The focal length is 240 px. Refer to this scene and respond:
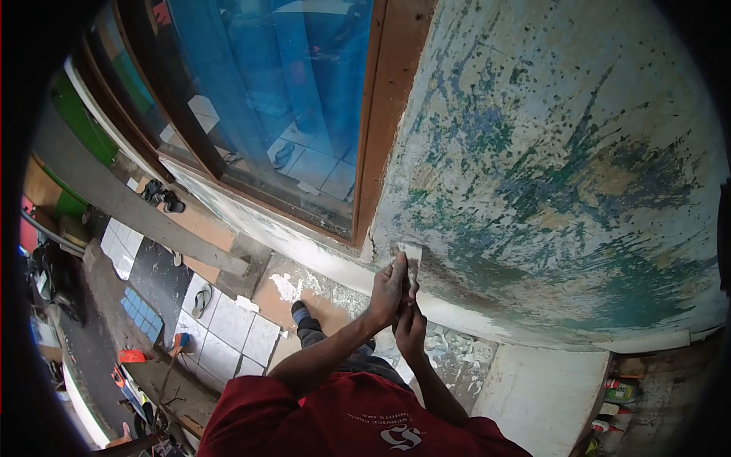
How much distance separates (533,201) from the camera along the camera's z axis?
173 millimetres

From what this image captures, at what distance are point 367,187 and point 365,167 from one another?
4.3cm

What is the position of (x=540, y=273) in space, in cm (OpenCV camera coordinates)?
(23.4, 5.3, 27.7)

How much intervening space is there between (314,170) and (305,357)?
155.3cm

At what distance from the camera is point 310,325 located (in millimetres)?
1188

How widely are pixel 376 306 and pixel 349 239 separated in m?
0.245

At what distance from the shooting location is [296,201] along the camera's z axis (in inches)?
23.20

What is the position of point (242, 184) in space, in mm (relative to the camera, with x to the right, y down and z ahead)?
(-400, -152, 592)

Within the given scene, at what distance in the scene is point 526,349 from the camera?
1041 millimetres

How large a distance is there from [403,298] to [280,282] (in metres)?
1.222

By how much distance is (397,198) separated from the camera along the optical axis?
10.64 inches

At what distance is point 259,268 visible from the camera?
135.0cm

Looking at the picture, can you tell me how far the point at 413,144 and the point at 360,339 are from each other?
313 mm

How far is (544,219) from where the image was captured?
184mm

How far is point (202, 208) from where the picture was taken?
4.656 ft

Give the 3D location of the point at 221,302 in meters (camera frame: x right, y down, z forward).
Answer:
(-1.078, 0.454, 1.296)

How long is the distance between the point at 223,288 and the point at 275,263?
440 millimetres

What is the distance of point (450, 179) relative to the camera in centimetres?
20.0
